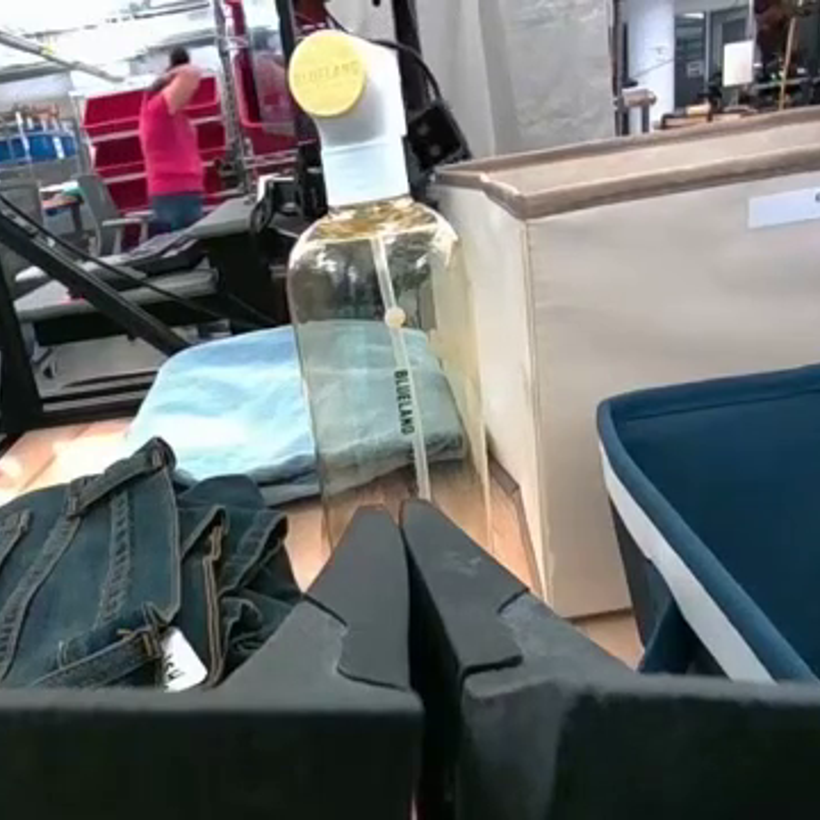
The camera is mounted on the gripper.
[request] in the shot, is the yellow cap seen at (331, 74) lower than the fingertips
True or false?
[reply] false
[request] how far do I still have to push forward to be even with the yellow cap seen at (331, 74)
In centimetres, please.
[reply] 19.5
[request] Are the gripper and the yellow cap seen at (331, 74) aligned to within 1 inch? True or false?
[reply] false
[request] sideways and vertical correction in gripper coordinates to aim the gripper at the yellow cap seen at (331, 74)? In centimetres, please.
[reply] left: 0.2 and up: 7.8
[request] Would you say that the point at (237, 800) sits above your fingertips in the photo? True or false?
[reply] false
